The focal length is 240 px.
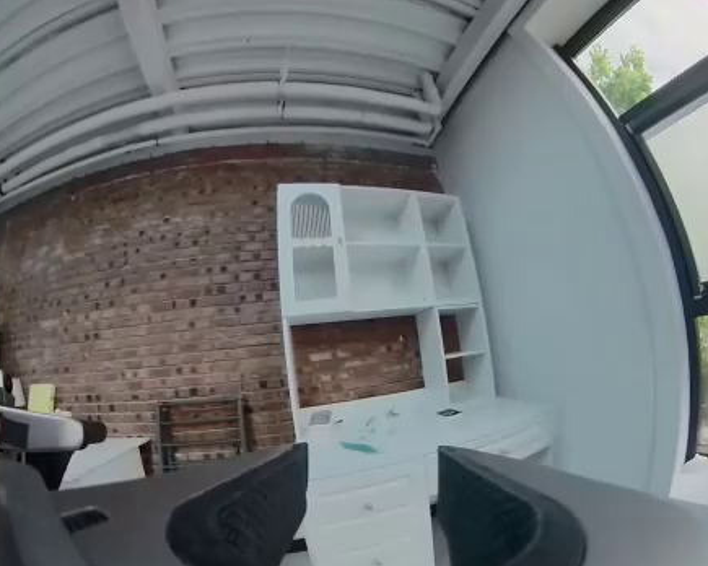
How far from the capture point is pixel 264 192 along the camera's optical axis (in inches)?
59.61

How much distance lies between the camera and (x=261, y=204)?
1486 millimetres

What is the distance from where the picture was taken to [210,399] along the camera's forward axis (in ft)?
3.55

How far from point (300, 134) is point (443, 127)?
1043 mm

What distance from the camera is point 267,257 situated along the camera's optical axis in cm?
139.1

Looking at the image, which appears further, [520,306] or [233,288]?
[233,288]

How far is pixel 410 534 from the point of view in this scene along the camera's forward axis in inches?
19.83

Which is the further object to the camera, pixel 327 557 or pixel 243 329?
pixel 243 329

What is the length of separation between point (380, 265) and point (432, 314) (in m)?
0.43

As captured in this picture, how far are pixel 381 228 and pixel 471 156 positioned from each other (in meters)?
0.75

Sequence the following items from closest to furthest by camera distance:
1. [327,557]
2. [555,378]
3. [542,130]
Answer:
1. [327,557]
2. [555,378]
3. [542,130]

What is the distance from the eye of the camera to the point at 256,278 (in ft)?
4.40

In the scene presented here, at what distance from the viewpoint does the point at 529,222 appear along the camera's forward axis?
102.5cm

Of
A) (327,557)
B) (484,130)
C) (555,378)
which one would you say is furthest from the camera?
(484,130)

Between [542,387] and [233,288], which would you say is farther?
[233,288]

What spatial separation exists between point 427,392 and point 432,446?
606mm

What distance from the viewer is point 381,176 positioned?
1745 millimetres

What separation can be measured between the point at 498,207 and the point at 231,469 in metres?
1.50

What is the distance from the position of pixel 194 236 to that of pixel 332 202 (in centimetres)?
84.9

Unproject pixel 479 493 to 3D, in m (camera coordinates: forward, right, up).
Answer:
(0.049, 0.037, -0.060)

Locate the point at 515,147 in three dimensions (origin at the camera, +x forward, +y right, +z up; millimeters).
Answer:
(1098, 822, 754)

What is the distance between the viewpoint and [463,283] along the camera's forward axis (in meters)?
1.32

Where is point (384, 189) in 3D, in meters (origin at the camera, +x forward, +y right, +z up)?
(1.315, 0.162, 0.511)
